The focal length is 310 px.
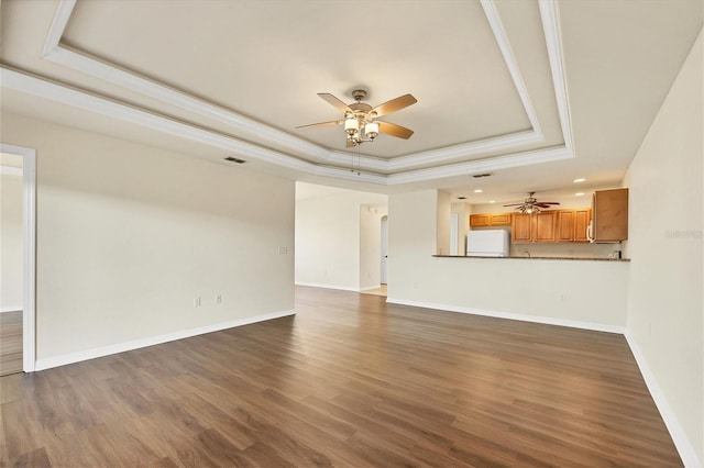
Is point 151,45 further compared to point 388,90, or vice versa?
point 388,90

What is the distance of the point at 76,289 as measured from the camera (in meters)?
3.28

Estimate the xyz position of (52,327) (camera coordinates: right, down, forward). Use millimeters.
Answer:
(-3006, 943, 3129)

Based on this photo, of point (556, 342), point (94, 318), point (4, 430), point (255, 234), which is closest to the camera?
point (4, 430)

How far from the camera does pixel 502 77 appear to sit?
105 inches

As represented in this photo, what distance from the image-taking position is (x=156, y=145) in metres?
3.79

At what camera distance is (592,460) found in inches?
71.0

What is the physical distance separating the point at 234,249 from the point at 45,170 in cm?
225

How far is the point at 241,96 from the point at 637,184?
14.7ft

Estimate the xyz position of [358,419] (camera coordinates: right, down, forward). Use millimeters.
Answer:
(43, 1327, 2234)

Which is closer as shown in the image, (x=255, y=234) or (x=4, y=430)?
(x=4, y=430)

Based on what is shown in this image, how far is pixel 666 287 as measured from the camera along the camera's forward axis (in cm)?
236

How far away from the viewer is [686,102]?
1938 millimetres

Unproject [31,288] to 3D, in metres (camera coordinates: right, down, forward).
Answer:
(-3.09, 0.52, 3.00)

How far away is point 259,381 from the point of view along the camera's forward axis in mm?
2834

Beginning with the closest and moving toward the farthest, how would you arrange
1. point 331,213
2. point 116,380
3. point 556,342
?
point 116,380, point 556,342, point 331,213

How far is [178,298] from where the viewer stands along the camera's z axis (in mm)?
4109

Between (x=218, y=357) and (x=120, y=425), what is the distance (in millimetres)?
1307

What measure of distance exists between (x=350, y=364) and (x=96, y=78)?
341cm

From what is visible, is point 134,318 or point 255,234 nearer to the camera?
point 134,318

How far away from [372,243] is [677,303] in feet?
22.4

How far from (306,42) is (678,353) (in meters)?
3.27

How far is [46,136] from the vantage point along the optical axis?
3119 mm
